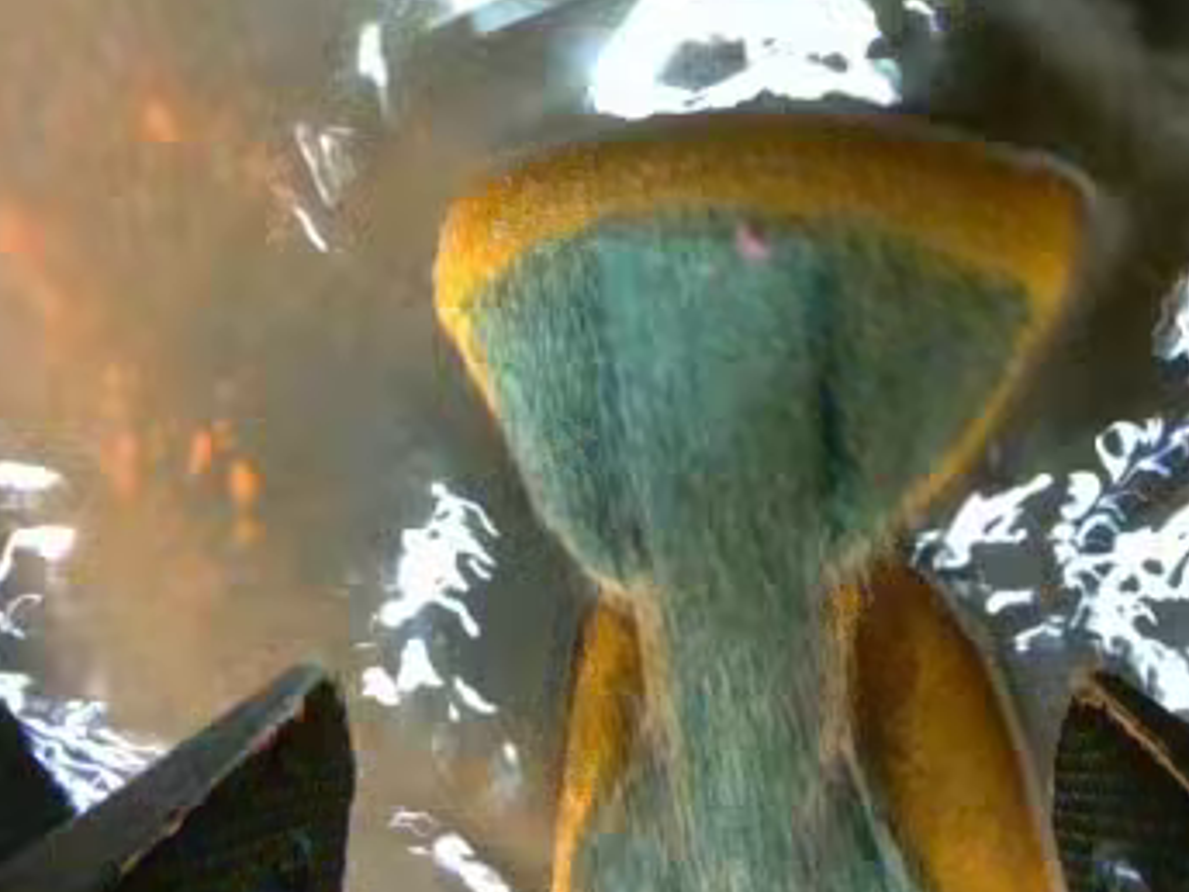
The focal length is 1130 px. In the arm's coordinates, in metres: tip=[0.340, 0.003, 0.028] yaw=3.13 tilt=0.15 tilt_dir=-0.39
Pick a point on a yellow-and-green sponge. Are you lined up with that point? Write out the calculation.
Yellow-and-green sponge: at (762, 423)
Going straight down, the gripper lands at: (696, 728)
Offset right in the image ~ 0.005 m
Offset up in the image ~ 0.029 m
Image right, in the arm's axes = (cos(yaw), sin(yaw)) = (cos(3.13), sin(3.13)) = (-1.000, 0.012)
Image up, in the arm's axes = (-sin(yaw), cos(yaw)) = (-0.012, -1.000)
Move = offset right * image right + offset up * image up = 0.005 * (-1.000, 0.012) + 0.029 * (-0.012, -1.000) = (-0.005, -0.029) m
New position = tip + move = (0.340, 0.003) + (-0.005, -0.029) = (0.335, -0.026) m
Length of the move = sqrt((-0.005)**2 + (-0.029)**2) = 0.029 m
Lined up (within 0.02 m)? 0.029 >= 0.02, so no
